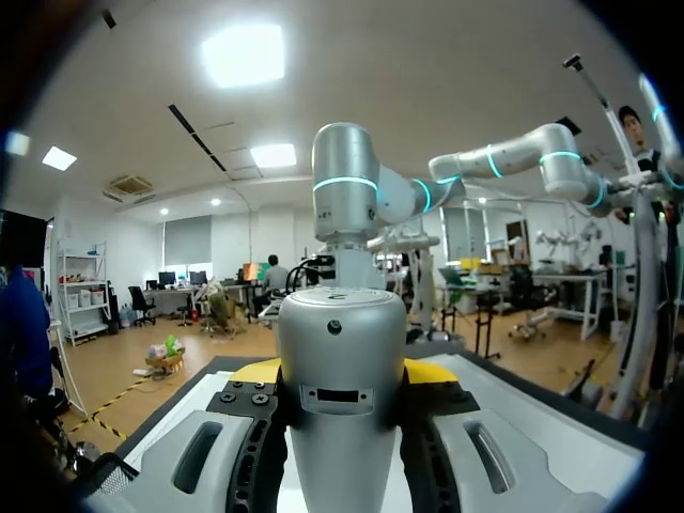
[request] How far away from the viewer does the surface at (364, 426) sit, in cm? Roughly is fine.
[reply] 7 cm
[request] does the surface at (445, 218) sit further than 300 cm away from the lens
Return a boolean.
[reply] True
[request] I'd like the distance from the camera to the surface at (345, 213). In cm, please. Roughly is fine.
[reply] 29 cm
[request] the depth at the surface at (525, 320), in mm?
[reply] 2711 mm
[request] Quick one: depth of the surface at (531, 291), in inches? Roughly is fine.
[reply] 91 in
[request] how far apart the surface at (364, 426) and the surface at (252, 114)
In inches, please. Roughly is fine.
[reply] 103 in
